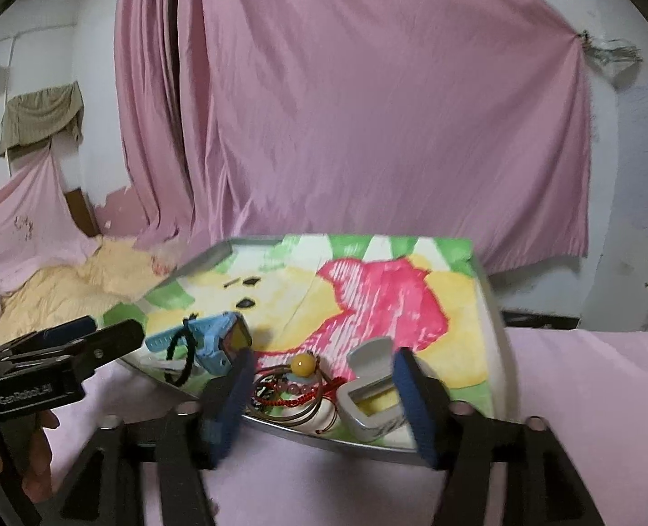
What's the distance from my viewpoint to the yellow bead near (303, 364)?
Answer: ~18 centimeters
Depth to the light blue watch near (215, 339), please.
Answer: ~19 centimeters
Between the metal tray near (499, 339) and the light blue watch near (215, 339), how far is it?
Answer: ~21 centimeters
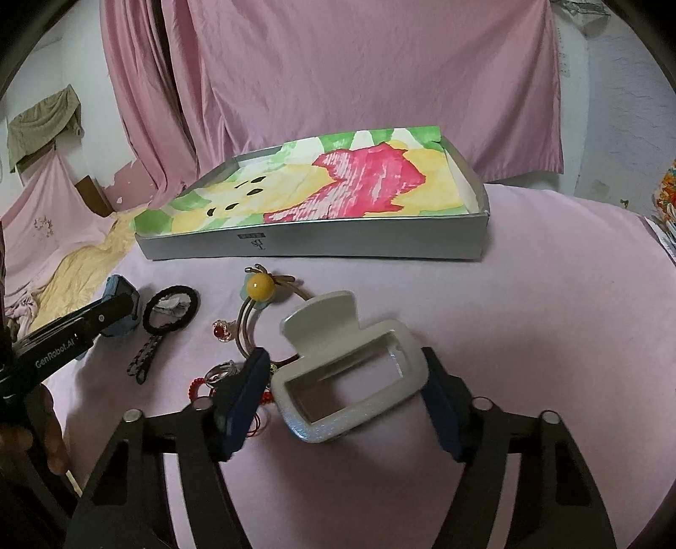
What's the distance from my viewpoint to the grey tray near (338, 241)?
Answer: ~17 centimeters
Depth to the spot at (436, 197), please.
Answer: ~23 centimeters
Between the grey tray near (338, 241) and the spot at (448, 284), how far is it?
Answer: ~8 centimeters
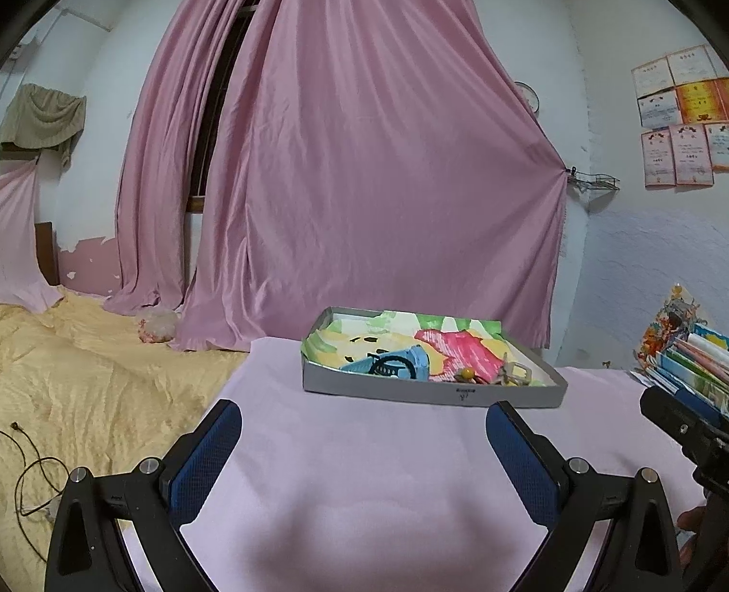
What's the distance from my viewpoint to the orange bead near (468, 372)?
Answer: ~35 centimeters
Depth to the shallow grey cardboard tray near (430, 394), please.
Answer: ~30 centimeters
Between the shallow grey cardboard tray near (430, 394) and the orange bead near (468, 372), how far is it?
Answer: ~8 centimeters
